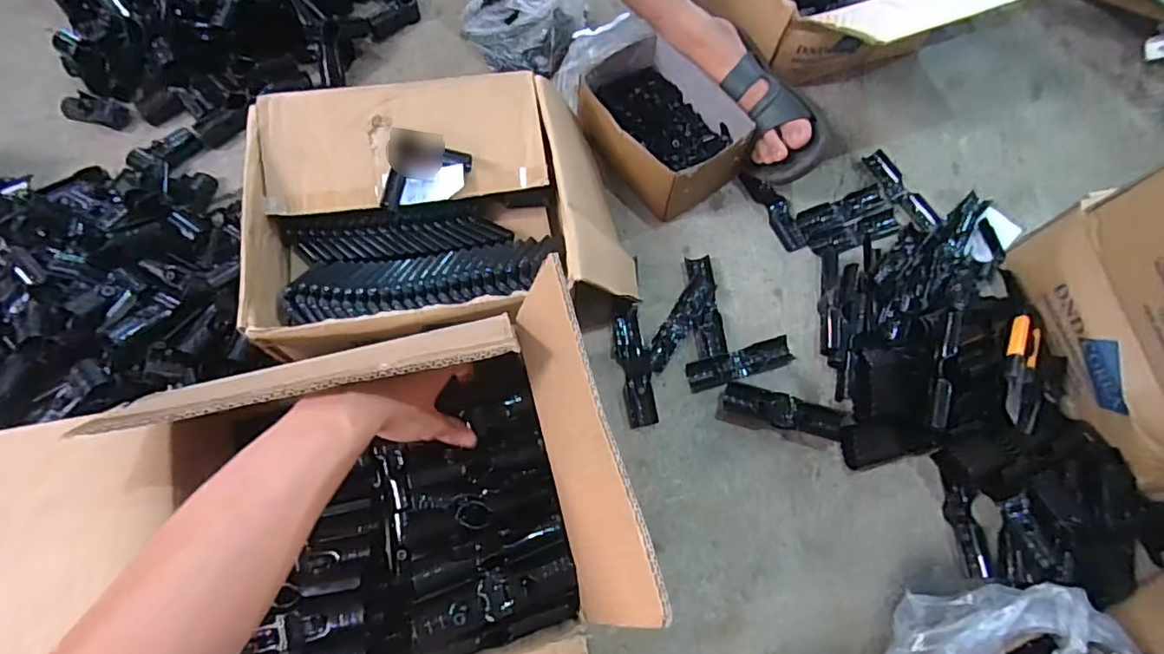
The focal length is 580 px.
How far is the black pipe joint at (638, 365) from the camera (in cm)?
67.3
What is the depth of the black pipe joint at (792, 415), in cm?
65.4
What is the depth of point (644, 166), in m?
0.719
